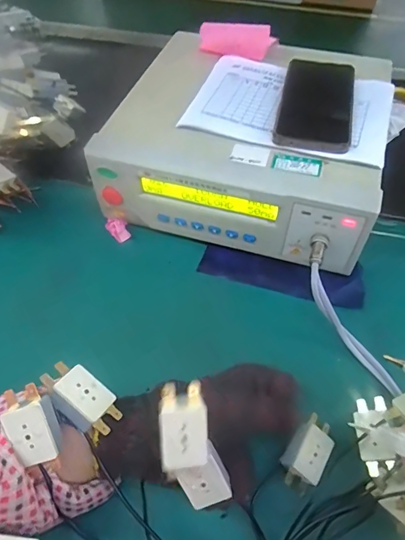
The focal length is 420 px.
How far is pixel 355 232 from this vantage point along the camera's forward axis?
404mm

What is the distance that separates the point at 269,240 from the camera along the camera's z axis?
456 millimetres

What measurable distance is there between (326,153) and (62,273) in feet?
1.084

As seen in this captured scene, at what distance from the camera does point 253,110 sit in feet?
1.527

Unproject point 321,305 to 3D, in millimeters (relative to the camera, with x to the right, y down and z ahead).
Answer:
(118, 35, 414)

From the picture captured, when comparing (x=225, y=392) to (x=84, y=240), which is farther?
(x=84, y=240)

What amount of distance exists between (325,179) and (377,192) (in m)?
0.050

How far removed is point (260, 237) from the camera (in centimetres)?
45.9

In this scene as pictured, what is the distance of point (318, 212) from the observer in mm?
403

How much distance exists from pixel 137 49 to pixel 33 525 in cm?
89.5

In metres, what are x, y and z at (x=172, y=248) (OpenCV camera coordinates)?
(-0.036, -0.026, 0.495)

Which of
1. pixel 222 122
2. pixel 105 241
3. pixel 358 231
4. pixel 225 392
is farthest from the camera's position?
pixel 105 241

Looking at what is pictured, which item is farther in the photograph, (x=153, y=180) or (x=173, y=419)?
(x=153, y=180)

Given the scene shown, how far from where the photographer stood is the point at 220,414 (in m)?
0.301

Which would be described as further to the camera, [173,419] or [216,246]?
[216,246]

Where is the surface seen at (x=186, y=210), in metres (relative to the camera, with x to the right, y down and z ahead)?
(-0.018, -0.066, 0.459)

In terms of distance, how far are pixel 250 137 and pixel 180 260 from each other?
157 millimetres

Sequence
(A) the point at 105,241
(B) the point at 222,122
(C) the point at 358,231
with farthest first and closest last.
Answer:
(A) the point at 105,241 > (B) the point at 222,122 > (C) the point at 358,231

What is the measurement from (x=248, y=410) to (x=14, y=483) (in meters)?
0.159

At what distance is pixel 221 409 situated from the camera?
303 mm

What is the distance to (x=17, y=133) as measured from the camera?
485mm

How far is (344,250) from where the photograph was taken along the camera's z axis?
0.426 meters

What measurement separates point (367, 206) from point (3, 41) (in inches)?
21.35
